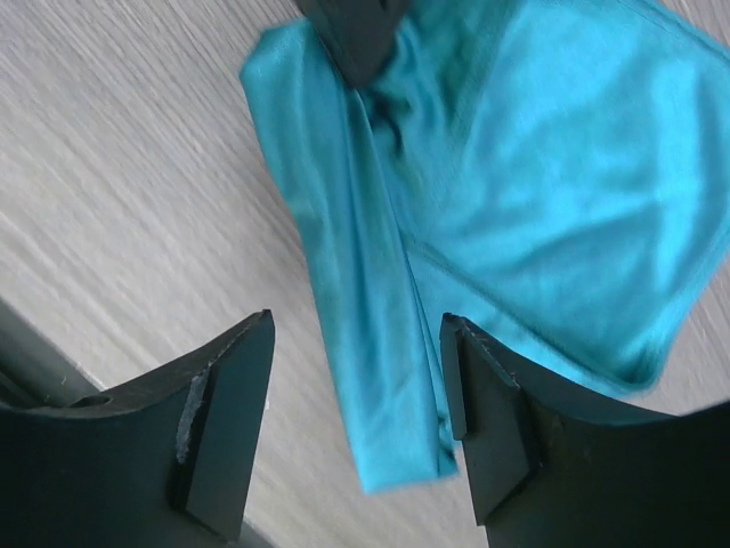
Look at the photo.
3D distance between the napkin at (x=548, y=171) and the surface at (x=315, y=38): 12.3 centimeters.
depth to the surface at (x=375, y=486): 23.7 centimeters.
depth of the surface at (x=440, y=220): 21.7 centimeters.
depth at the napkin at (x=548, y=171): 21.5 centimeters.
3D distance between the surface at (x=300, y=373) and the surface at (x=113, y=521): 17.1 centimeters.
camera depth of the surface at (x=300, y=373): 23.2 centimeters.
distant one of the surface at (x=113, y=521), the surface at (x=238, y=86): The surface at (x=238, y=86).
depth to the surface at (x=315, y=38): 17.6 centimeters.
